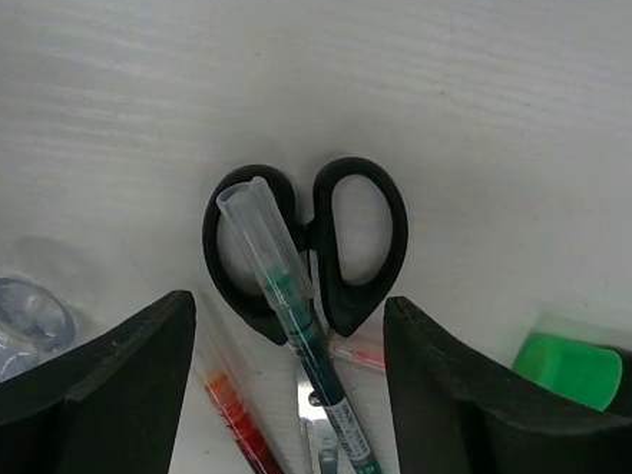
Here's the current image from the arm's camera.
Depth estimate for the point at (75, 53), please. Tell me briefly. 154 mm, roughly.
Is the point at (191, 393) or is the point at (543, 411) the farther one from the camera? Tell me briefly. The point at (191, 393) is farther.
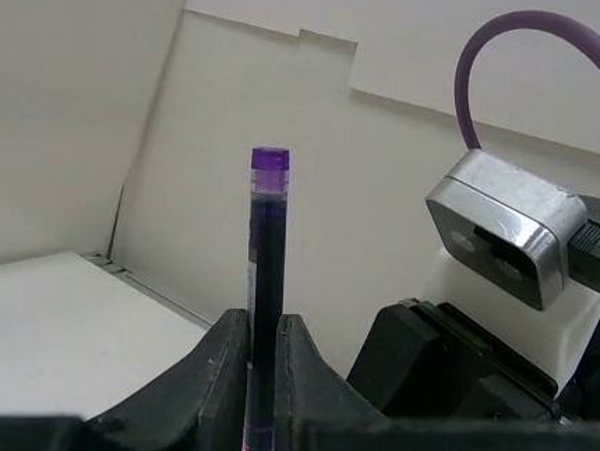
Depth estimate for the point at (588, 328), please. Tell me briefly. 171 mm, roughly.
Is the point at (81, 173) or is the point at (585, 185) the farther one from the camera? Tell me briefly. The point at (81, 173) is farther.
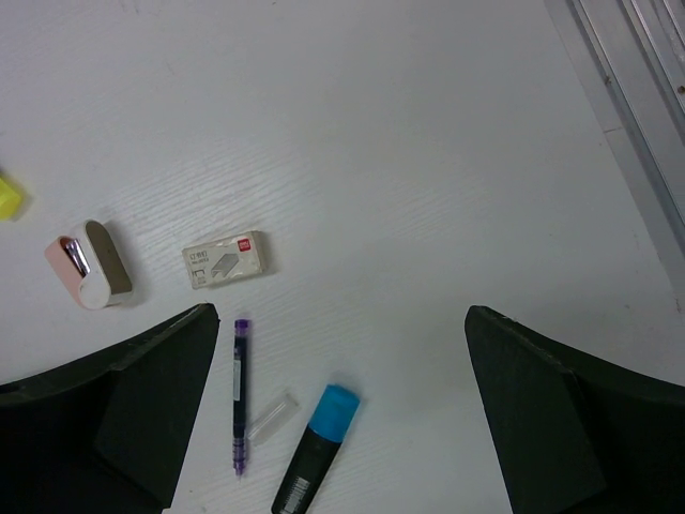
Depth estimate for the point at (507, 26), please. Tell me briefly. 283 mm, roughly.
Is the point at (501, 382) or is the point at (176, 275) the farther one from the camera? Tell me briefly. The point at (176, 275) is farther.
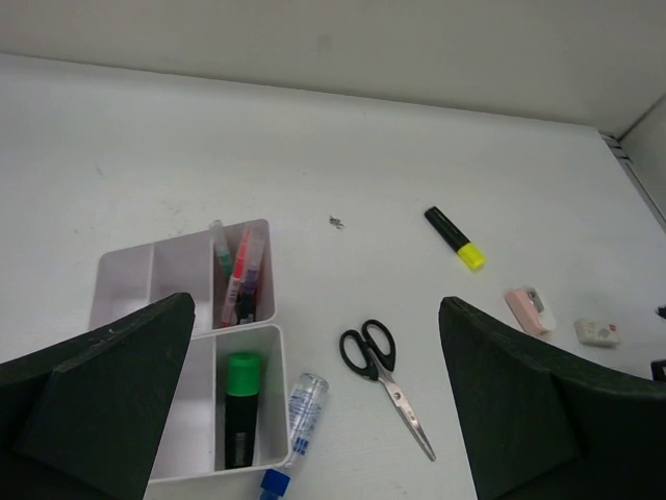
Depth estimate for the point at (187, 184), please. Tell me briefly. 505 mm, roughly.
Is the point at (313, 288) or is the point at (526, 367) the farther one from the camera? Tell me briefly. The point at (313, 288) is farther.
